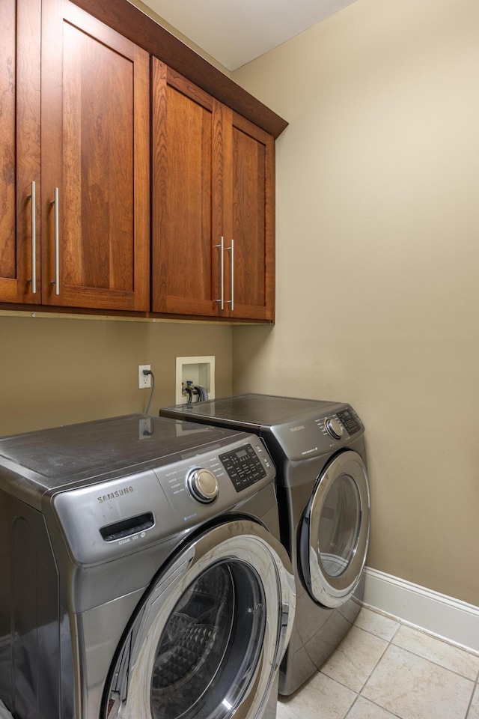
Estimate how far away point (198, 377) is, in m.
2.252
